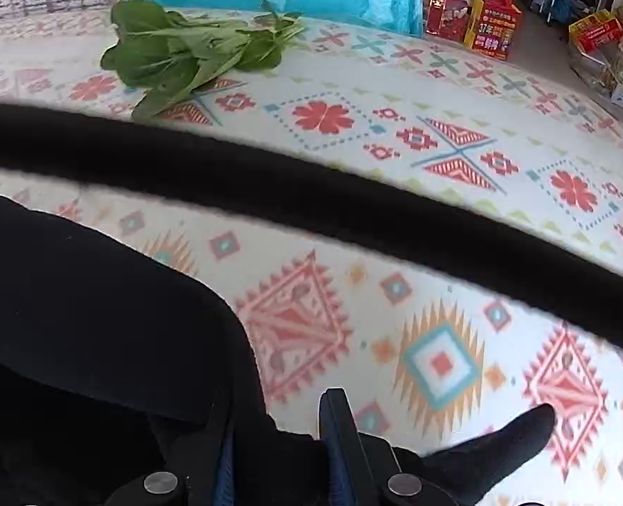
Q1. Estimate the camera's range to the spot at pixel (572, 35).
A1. approximately 243.8 cm

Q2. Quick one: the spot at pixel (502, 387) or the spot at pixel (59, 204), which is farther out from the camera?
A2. the spot at pixel (59, 204)

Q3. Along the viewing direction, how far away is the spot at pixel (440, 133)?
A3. approximately 40.4 cm

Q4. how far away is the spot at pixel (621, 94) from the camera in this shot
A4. approximately 218.9 cm

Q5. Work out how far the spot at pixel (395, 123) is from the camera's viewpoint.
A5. approximately 40.6 cm

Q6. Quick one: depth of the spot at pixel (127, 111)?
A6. approximately 39.6 cm

